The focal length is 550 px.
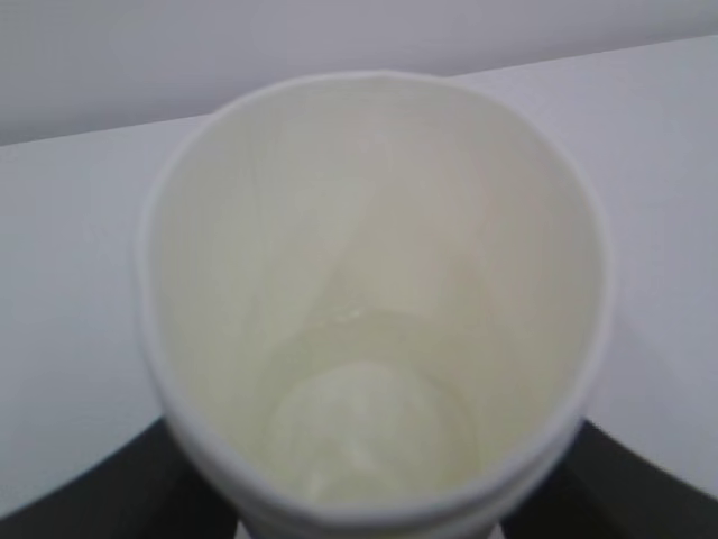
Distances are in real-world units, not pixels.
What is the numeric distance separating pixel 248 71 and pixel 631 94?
217mm

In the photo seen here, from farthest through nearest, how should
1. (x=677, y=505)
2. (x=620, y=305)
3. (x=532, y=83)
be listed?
(x=532, y=83)
(x=620, y=305)
(x=677, y=505)

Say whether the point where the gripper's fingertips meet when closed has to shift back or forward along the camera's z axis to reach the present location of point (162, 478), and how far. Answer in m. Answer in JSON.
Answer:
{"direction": "back", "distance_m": 0.046}

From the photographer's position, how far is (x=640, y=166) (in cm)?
24.2

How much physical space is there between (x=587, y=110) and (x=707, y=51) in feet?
0.366

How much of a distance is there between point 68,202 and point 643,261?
0.248 m

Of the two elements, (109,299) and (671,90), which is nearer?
(109,299)

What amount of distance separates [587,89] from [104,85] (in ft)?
0.909

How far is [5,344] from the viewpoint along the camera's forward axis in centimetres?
19.0

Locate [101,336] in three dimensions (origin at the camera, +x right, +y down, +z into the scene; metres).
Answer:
(-0.088, 0.029, 0.189)

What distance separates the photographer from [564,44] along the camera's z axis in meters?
0.362

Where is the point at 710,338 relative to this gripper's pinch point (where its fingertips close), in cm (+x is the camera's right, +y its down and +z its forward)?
(10.1, -0.6, 4.3)

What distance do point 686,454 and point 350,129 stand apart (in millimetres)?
114

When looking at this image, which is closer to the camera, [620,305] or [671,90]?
[620,305]

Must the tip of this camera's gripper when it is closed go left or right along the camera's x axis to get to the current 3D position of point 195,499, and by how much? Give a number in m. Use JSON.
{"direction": "left", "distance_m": 0.025}

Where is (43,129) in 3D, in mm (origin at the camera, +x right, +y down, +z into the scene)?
(-192, -74, 339)

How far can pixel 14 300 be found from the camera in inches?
8.22

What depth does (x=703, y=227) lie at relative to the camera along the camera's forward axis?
205 millimetres

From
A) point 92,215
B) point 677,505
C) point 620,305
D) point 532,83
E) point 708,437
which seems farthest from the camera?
point 532,83

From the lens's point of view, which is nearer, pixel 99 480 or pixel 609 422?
pixel 99 480

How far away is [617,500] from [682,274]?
0.144m

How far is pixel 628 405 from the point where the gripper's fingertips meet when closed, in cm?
7.6

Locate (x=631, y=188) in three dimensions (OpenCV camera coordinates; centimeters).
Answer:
(11.2, -2.6, 23.0)

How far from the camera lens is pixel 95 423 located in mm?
160

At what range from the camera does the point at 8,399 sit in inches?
6.72

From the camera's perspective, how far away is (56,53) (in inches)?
12.26

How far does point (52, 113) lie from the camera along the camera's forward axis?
0.333 m
